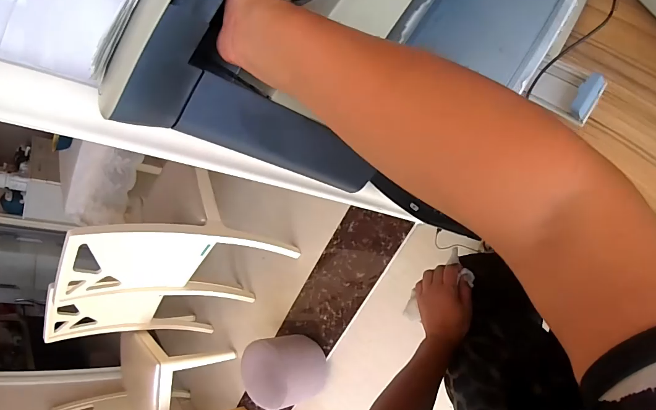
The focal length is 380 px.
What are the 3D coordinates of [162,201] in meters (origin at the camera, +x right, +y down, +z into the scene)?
(-0.692, -0.023, 1.483)

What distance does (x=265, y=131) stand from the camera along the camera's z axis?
328 mm

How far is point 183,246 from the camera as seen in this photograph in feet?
4.153

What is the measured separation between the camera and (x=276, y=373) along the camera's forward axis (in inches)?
48.25

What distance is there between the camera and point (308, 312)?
1464 mm

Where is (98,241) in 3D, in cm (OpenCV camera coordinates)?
(-70.0, 9.4, 99.5)

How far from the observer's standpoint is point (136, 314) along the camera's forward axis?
4.992 ft

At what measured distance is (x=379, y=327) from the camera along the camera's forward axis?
4.126ft

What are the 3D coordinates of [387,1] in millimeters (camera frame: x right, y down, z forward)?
(46, -179, 297)

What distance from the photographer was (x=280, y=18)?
220mm

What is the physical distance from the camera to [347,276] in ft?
4.545

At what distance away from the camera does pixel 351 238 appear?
138.6 centimetres
